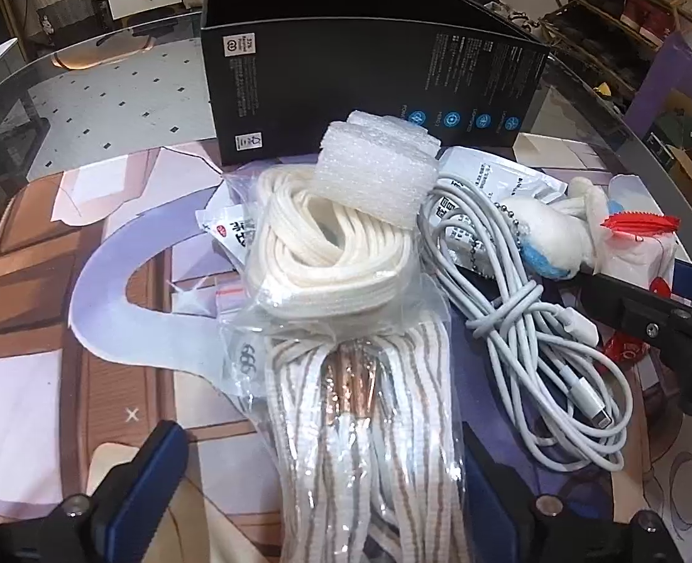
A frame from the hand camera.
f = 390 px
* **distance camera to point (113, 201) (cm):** 16.5
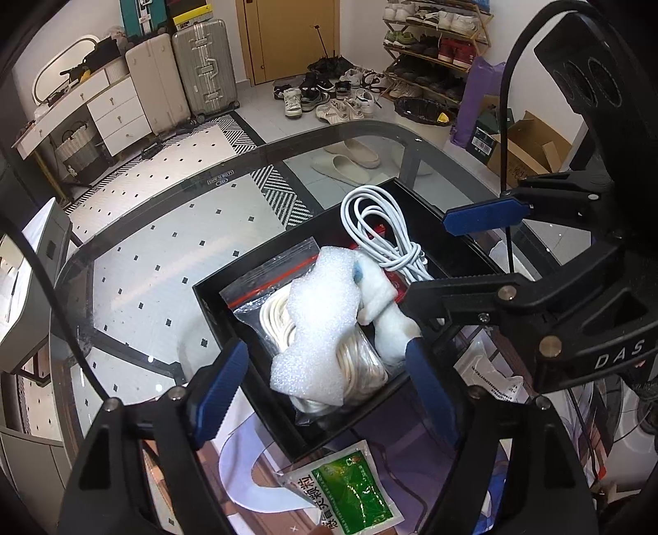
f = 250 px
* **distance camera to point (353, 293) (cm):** 14.0
